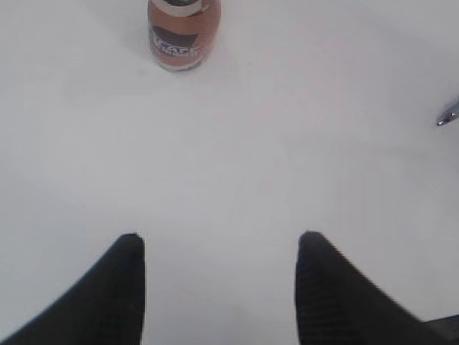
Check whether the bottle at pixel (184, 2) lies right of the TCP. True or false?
false
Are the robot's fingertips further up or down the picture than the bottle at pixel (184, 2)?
down
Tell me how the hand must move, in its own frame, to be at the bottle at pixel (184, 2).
2.2 cm to the left, 4.4 cm up, 23.2 cm forward
